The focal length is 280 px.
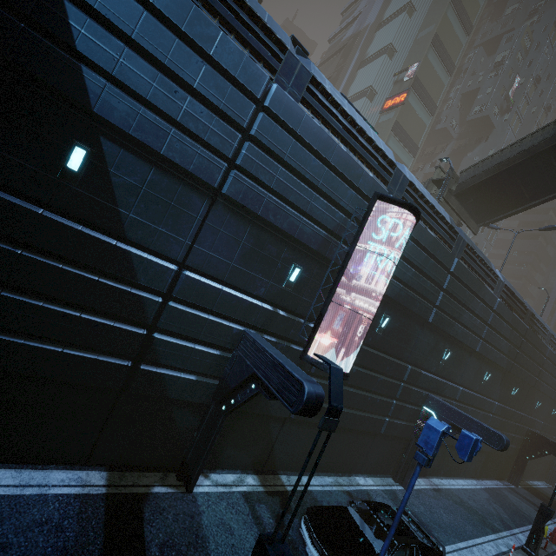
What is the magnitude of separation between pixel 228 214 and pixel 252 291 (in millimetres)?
2551

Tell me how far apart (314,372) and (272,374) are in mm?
4309

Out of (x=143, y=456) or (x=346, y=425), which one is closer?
(x=143, y=456)

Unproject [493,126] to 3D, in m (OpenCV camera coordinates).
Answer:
(31.81, -22.34, 40.97)

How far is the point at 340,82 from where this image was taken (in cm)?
4072

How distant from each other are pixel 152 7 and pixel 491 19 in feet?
238

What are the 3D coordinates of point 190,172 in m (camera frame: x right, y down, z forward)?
(-2.29, -2.77, 7.30)

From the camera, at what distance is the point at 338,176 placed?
9.88 metres

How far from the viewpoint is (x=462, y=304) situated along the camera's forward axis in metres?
15.4

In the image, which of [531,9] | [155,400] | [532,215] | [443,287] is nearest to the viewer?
[155,400]

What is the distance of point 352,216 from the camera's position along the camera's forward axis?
10180mm

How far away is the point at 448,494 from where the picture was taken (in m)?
16.2

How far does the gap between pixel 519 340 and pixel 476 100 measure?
40549 millimetres

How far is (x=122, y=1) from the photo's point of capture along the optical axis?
236 inches

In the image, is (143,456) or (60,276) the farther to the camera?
(143,456)

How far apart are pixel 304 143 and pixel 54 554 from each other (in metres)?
11.5

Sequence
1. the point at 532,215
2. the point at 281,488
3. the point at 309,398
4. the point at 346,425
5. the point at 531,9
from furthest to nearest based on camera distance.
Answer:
the point at 532,215
the point at 531,9
the point at 346,425
the point at 281,488
the point at 309,398

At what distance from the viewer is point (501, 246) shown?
59562 millimetres

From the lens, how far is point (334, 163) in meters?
9.45

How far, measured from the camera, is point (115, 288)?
6.93 m

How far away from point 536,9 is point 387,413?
66619 mm

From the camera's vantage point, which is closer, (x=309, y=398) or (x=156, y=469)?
(x=309, y=398)

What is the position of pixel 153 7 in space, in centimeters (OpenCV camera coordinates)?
(-283, -615, 632)
